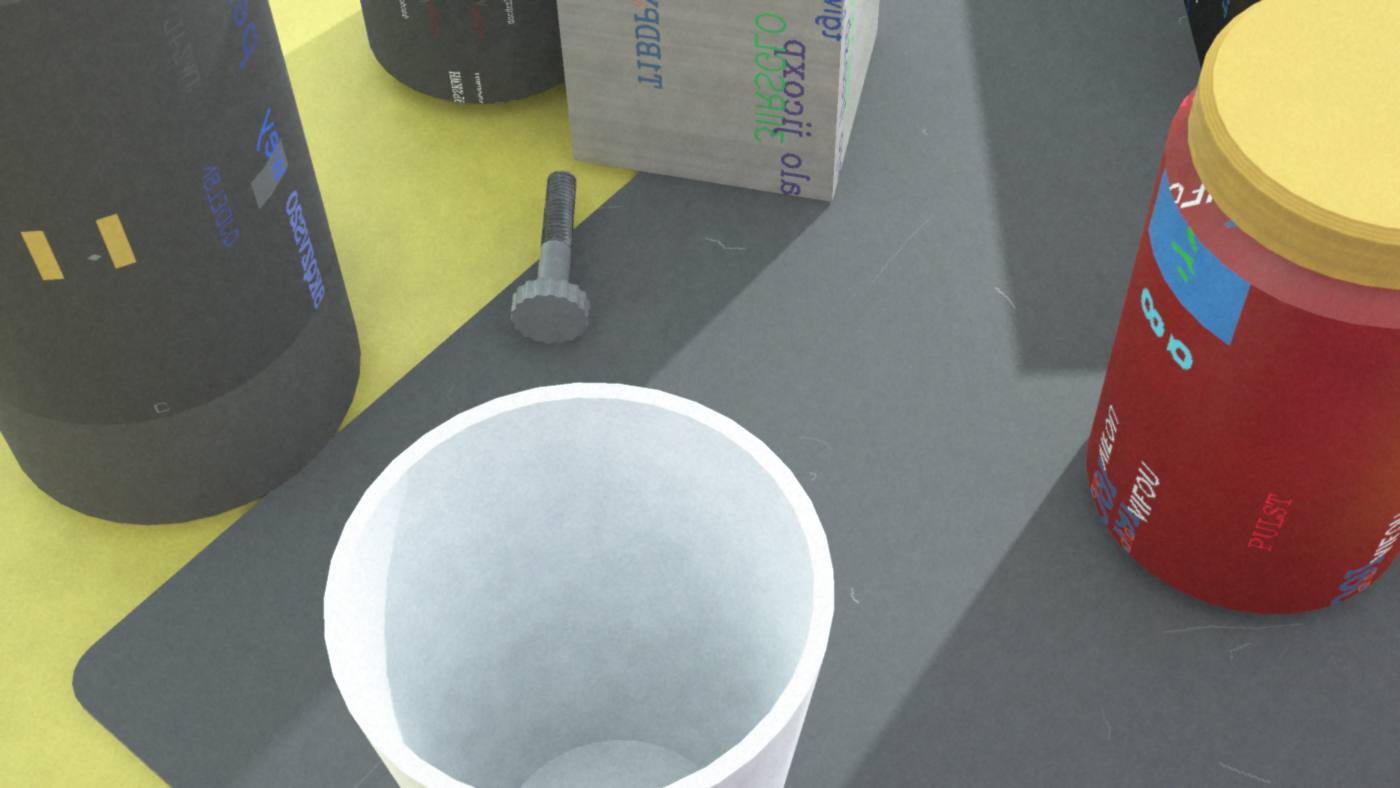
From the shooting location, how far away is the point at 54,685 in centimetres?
40.5

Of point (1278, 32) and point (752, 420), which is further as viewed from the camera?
point (752, 420)

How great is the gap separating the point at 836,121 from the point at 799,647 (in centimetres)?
19.5

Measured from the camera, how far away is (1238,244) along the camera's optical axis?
0.33m

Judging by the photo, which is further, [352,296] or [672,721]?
[352,296]

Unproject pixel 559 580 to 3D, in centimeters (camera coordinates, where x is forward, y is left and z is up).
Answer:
(34.5, 2.7, -3.5)

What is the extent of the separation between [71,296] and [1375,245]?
0.24 meters

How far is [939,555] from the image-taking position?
1.372ft

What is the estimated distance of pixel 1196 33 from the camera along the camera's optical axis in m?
0.52

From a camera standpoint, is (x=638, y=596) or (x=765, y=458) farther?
(x=638, y=596)

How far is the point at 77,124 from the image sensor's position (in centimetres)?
32.9

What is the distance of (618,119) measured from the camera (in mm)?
478

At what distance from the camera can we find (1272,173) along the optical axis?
316mm

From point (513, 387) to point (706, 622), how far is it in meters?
0.12

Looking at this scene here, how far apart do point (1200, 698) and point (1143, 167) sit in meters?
0.16

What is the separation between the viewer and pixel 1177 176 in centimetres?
34.2

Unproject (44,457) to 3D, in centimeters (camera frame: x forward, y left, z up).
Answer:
(41.3, 14.8, -1.4)
